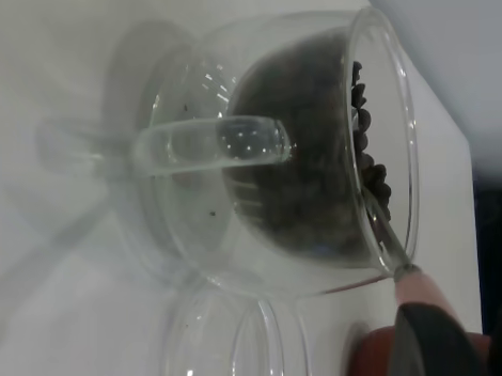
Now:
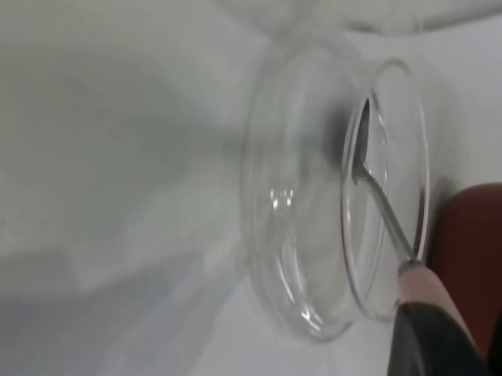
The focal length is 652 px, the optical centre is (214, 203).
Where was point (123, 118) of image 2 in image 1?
out of view
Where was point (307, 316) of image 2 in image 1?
out of view
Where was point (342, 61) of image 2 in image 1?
[258, 277]
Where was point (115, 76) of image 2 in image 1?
[104, 363]
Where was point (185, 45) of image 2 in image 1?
[145, 322]
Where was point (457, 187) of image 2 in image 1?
[369, 327]
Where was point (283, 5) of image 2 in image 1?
[210, 263]
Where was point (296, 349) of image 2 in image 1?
out of view
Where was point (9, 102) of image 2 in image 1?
out of view
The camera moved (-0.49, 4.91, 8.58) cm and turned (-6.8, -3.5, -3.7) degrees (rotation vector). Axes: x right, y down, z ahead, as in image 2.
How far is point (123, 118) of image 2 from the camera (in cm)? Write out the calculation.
Same point in image 1: out of view, so can't triangulate
Depth by eye ≈ 13.1 cm
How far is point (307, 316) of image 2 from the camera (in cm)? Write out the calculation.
Same point in image 1: out of view, so can't triangulate
Depth by eye ≈ 21.0 cm
